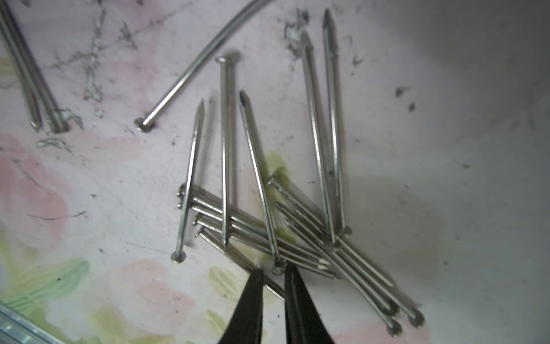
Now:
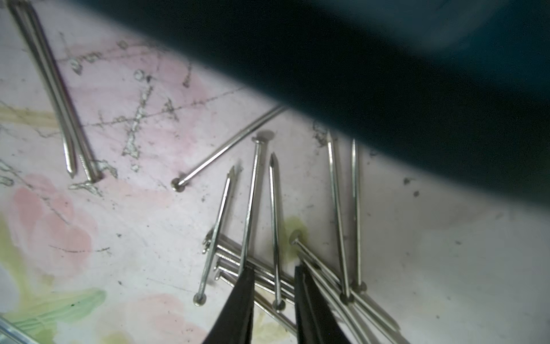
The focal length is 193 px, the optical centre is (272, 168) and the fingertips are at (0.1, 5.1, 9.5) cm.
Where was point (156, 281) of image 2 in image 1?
[137, 245]
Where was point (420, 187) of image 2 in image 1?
[416, 98]
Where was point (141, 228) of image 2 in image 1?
[114, 184]
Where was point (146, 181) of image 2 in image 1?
[112, 127]
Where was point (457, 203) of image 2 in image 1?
[463, 115]
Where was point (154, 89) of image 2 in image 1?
[107, 13]
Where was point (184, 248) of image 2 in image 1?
[160, 203]
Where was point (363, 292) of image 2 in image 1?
[348, 236]
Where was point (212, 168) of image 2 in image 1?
[179, 104]
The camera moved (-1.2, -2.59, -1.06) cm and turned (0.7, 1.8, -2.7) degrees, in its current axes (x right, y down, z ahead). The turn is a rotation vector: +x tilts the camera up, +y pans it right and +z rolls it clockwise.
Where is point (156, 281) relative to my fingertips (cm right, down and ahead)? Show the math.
In image 1: (137, 245)
Lens distortion: small
Without the rotation = (137, 245) rotated by (-0.7, -1.8, 2.7) degrees = (123, 243)
Shift in y = 243 - 281 = -38 px
Pixels from centre = 243 - 168 = 75 px
Depth = (focal length * move down - pixels from centre * move ahead) / shift = (193 * (-2.59) - 75 * (-1.06)) / (-38) = (-499.87 - (-79.5)) / (-38) = -420.37 / (-38) = 11.1 cm
Right of the camera ≈ -6.7 cm
Down from the camera ≈ 6.1 cm
From the fingertips = (right, down, depth) - fingertips = (-6.7, 6.1, 11.1) - (0.1, 5.1, 9.5) = (-6.8, 1.0, 1.6) cm
Between the fingers? no
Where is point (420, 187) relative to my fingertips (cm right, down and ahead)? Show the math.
In image 1: (416, 98)
Lens distortion: small
Without the rotation = (416, 98) rotated by (-0.7, -1.8, 2.7) degrees = (409, 109)
Shift in y = 109 - 187 = -78 px
Pixels from centre = 109 - 168 = -59 px
Depth = (focal length * move down - pixels from centre * move ahead) / shift = (193 * (-2.59) - (-59) * (-1.06)) / (-78) = (-499.87 - 62.54) / (-78) = -562.41 / (-78) = 7.2 cm
Right of the camera = (x - centre x) * depth / focal length = (420 - 272) * 7.2 / 193 = 5.5 cm
Down from the camera = (y - centre y) * depth / focal length = (187 - 168) * 7.2 / 193 = 0.7 cm
From the fingertips = (right, down, depth) - fingertips = (5.5, 0.7, 7.2) - (0.1, 5.1, 9.5) = (5.4, -4.4, -2.3) cm
Between the fingers? no
